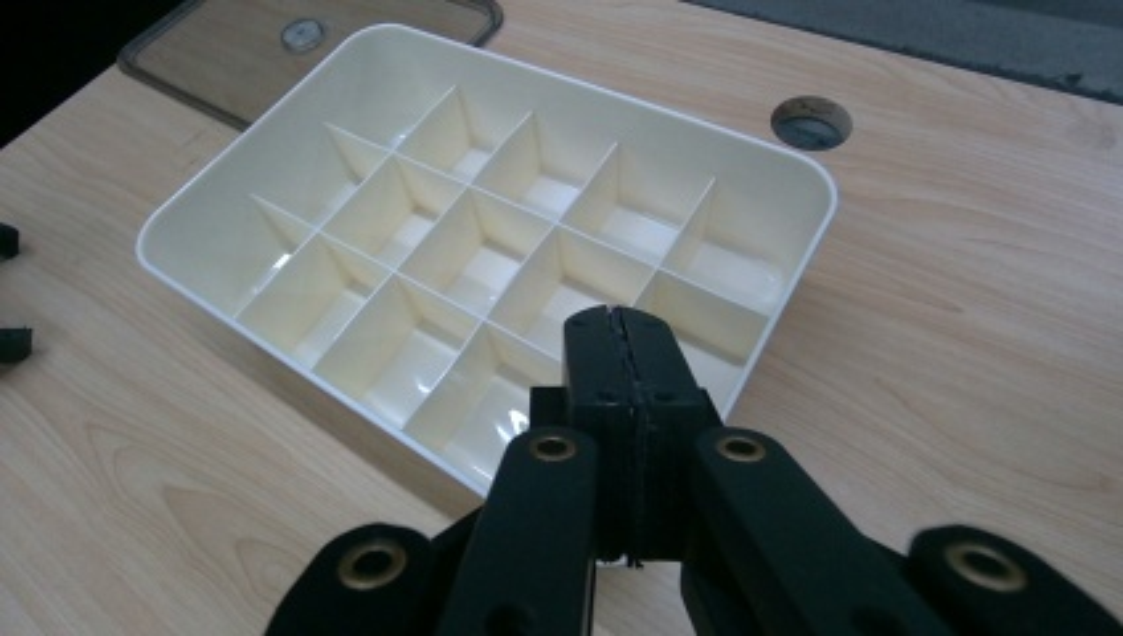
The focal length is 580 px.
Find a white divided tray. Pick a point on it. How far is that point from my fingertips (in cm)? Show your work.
Where the fingertips would meet: at (605, 351), depth ≈ 11.2 cm
White divided tray: at (456, 197), depth ≈ 30.9 cm
Ahead = object depth − fingertip depth = 30.9 − 11.2 = 19.7 cm
Right of the fingertips ≈ -6.4 cm
Down from the fingertips ≈ -7.1 cm
Total distance = √(ahead² + right² + down²) = √(19.7² + (-6.4)² + (-7.1)²) = 21.9 cm
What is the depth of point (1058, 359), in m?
0.278
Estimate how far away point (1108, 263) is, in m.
0.298
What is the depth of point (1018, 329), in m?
0.287
